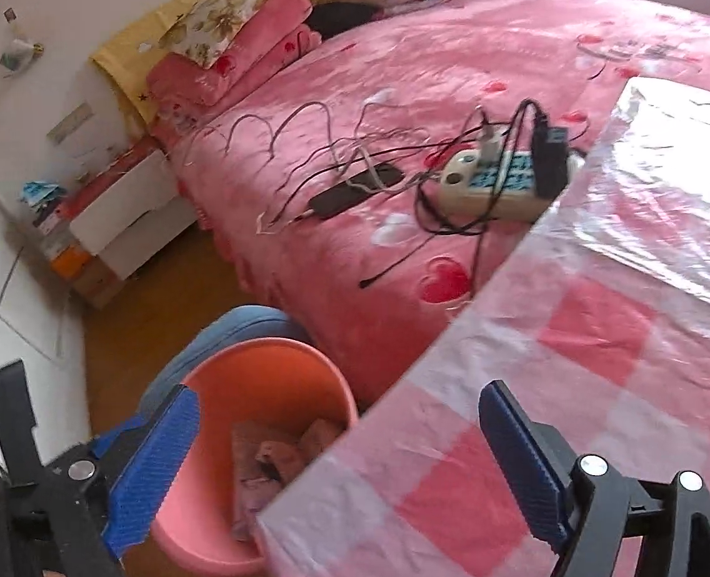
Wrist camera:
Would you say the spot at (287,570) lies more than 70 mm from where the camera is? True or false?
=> true
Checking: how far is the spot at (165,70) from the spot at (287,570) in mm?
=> 1669 mm
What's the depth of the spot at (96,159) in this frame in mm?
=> 1506 mm
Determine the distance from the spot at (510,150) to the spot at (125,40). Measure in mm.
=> 1808 mm
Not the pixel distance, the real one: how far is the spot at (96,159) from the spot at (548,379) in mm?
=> 2025 mm
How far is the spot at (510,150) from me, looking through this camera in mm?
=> 458 mm
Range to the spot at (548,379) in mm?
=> 170 mm
